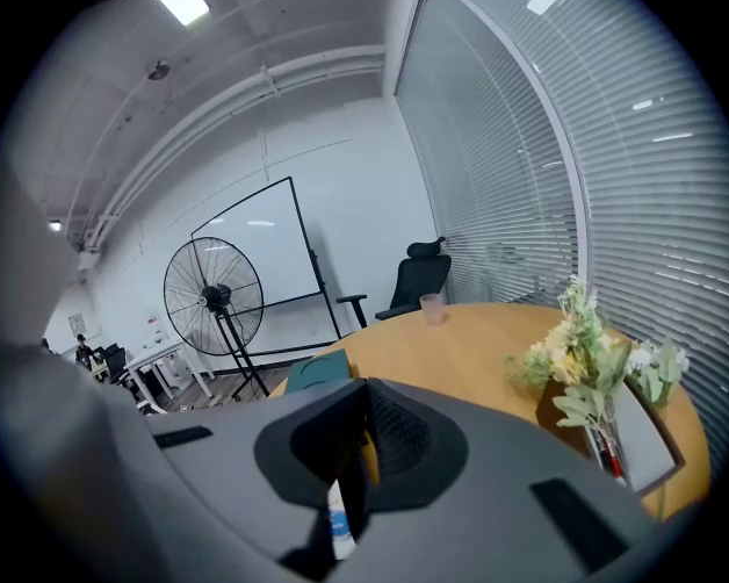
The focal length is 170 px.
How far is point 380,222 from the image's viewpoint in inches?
57.86

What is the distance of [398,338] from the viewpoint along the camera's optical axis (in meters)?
0.56

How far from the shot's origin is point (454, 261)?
1165 mm

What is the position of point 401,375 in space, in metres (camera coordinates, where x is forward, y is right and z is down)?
(0.392, 0.088, 0.202)

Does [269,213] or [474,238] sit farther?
[269,213]

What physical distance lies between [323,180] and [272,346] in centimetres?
172.7

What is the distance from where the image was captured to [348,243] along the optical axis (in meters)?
1.53

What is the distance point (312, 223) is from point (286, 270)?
1.775 feet

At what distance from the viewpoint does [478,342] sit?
41.8cm

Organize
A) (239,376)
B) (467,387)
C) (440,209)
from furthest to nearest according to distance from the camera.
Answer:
(239,376) > (440,209) > (467,387)

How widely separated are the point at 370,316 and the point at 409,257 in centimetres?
65.9

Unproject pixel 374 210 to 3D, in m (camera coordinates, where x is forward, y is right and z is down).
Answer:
(1.452, 0.085, -0.704)

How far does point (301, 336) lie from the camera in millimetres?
1669

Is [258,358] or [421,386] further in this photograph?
[258,358]

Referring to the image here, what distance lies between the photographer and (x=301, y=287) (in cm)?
126.5

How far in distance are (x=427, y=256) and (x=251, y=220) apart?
135.1cm

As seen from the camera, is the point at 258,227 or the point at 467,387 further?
the point at 258,227

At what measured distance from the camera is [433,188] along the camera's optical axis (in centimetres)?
113.9

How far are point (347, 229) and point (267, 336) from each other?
4.420 ft

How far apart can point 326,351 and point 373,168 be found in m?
1.53

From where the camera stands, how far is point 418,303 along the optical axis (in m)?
1.15

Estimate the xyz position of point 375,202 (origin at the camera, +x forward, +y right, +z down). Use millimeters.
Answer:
(1436, 95, -775)

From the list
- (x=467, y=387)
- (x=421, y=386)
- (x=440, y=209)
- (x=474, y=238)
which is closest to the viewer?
(x=467, y=387)
